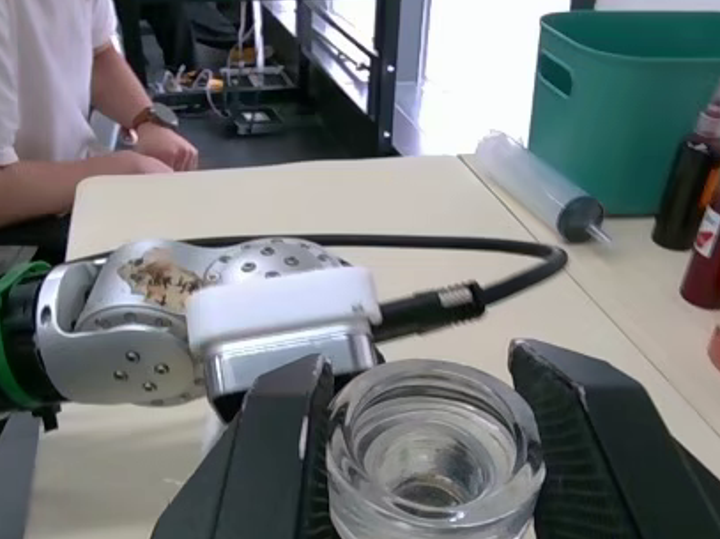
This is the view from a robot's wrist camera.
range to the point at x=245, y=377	180 millimeters
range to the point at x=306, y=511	64 millimeters
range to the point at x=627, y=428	71 millimeters
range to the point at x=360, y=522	83 millimeters
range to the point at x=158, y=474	367 millimeters
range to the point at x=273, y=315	188 millimeters
